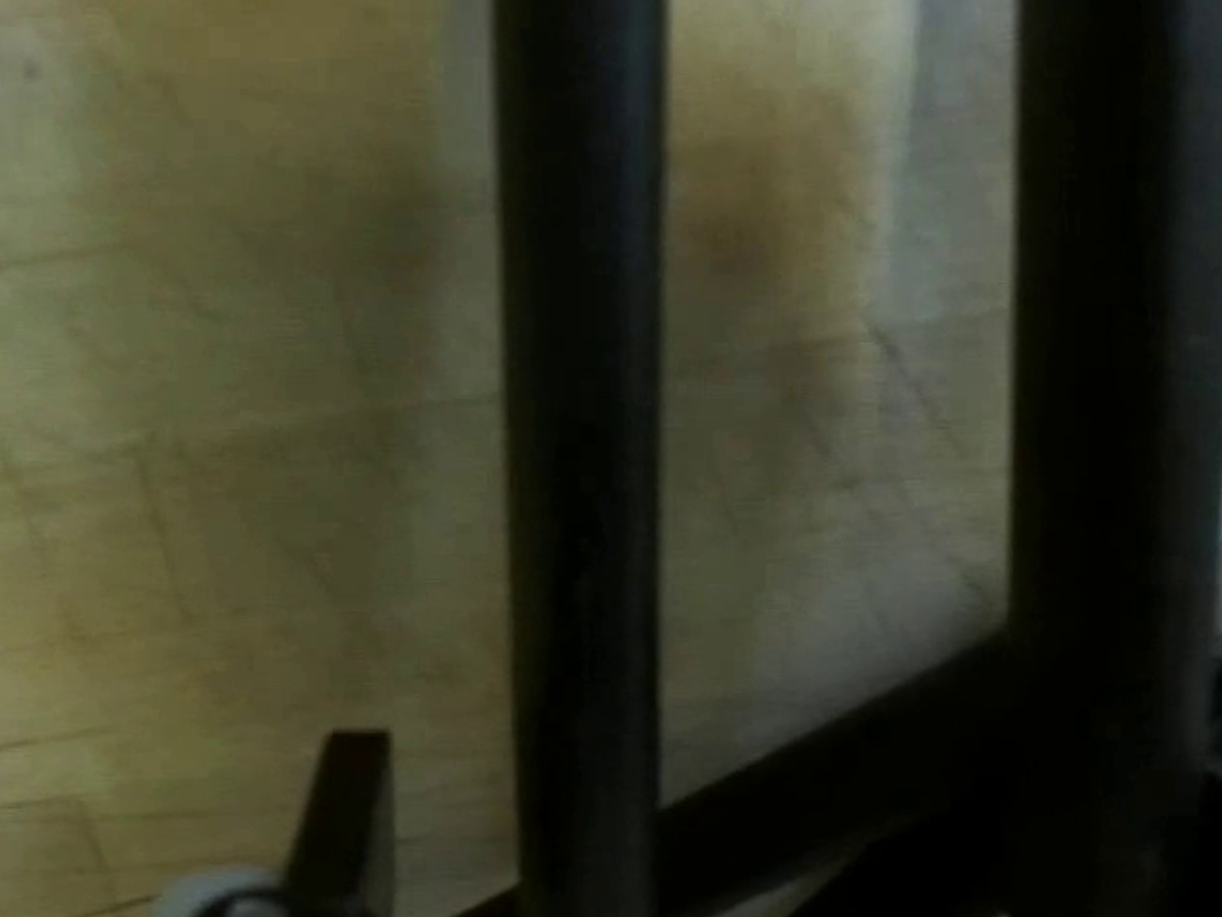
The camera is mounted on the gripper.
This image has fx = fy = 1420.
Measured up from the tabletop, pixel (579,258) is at 3.6 cm.
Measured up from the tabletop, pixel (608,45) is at 3.3 cm.
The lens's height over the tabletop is 15.7 cm.
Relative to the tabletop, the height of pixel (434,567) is 0.0 cm.
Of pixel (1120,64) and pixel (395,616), pixel (1120,64) is higher.
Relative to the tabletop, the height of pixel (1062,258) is 3.7 cm.
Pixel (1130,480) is 4.3 cm above the tabletop.
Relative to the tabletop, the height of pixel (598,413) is 3.9 cm.
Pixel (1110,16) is 3.8 cm above the tabletop.
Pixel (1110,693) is 4.5 cm above the tabletop.
